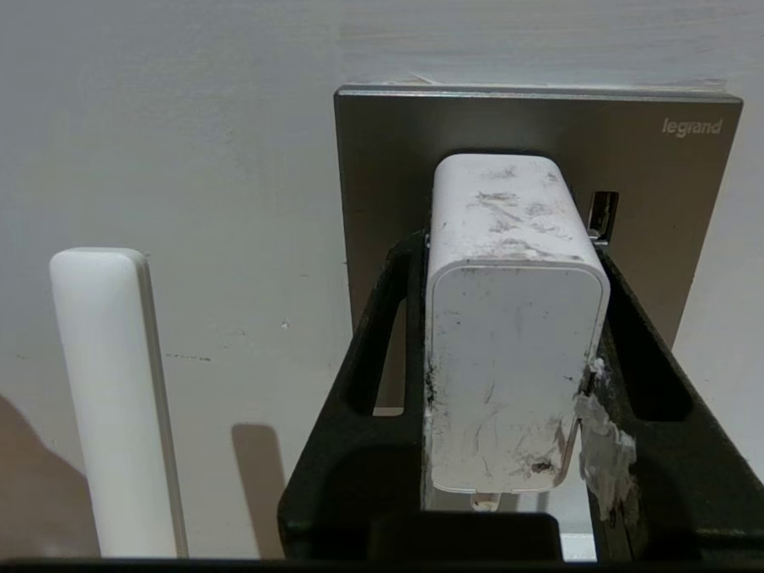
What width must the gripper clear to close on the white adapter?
30 mm
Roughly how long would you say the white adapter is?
71 mm
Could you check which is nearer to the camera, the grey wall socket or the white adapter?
The white adapter
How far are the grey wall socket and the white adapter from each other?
62 mm
